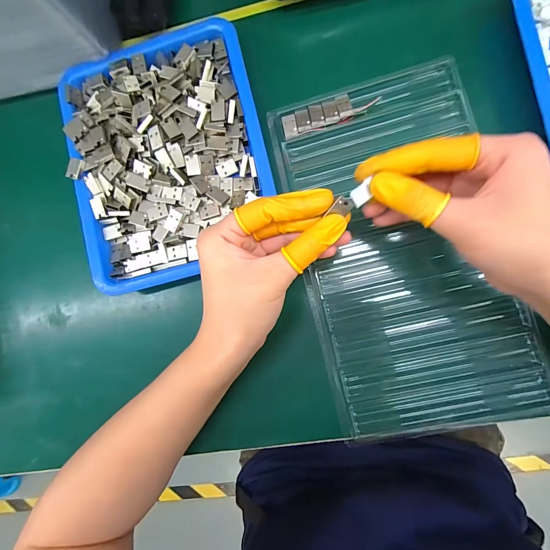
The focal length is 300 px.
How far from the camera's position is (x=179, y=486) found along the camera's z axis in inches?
41.24

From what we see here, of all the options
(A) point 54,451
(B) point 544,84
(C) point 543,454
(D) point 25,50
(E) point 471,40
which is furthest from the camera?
(C) point 543,454

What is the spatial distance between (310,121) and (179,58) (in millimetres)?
126

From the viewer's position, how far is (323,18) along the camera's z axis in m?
0.284

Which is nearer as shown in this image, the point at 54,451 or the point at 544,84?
the point at 544,84

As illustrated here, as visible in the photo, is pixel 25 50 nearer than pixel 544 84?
No

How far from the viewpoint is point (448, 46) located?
0.271 m

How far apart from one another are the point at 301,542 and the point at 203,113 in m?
0.361

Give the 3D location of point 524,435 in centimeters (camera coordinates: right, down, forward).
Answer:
(76.6, 49.3, 93.0)

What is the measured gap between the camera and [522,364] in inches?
9.11

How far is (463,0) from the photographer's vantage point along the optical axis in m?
0.255

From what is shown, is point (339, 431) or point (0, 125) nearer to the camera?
point (339, 431)

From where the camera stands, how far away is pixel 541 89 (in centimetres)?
21.9

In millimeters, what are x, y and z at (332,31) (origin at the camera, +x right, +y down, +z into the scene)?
(56, -237, 290)

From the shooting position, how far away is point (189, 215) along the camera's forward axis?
0.266 meters

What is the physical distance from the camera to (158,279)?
265 millimetres

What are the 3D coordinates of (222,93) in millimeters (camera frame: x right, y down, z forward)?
(-45, -154, 256)

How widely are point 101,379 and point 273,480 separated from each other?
24.6 cm

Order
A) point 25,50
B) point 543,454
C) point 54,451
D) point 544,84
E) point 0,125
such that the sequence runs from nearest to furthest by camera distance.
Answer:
point 544,84 → point 54,451 → point 0,125 → point 25,50 → point 543,454

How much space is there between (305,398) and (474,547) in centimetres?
15.9

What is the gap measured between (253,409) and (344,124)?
26.4 centimetres

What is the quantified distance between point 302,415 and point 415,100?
0.945 feet

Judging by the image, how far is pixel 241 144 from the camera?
26.4 centimetres
